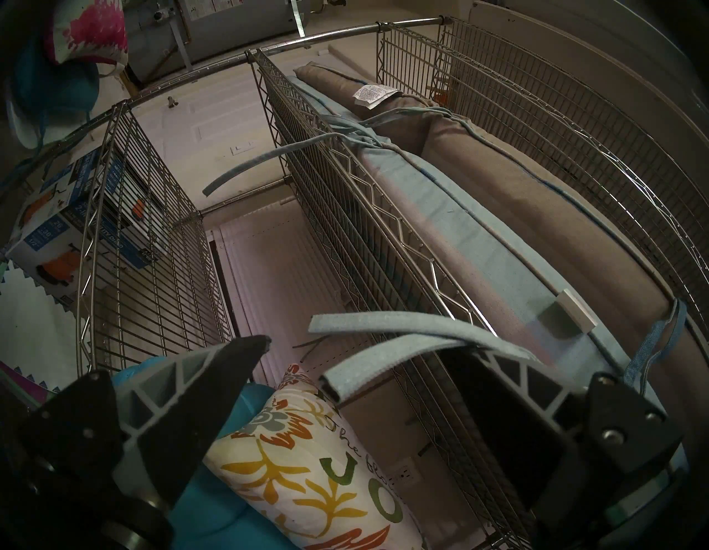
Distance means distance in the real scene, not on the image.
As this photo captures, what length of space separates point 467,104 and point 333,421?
38.94 inches

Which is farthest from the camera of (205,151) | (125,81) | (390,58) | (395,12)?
(395,12)

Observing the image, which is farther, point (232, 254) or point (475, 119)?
point (232, 254)

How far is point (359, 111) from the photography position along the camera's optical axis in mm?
470

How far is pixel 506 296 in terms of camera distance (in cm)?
23.8

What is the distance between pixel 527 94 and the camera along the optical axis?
434 millimetres

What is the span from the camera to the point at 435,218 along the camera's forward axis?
299 mm

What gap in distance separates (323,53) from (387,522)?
2397 mm

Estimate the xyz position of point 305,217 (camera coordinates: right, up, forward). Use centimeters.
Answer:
(-18.5, 20.8, 108.8)

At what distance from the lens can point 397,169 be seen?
0.351 m

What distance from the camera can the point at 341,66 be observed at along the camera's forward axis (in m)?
1.664

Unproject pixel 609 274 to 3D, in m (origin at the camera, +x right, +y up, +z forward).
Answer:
(0.269, -0.007, 0.236)

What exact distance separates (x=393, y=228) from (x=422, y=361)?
10.05 inches

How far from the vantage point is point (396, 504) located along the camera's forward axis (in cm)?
25.0

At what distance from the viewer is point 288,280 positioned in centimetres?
94.6

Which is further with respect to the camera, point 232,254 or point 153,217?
point 232,254

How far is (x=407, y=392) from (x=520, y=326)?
1.644 ft

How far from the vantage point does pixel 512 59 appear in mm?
604

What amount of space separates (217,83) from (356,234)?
1934 millimetres

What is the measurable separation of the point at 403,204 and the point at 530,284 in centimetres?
16.0

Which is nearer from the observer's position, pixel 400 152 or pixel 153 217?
pixel 400 152

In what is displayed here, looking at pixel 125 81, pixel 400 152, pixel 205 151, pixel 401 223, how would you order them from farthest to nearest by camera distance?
pixel 125 81 > pixel 205 151 > pixel 400 152 > pixel 401 223

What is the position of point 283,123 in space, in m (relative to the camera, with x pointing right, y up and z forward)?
(-0.170, 0.368, 0.657)
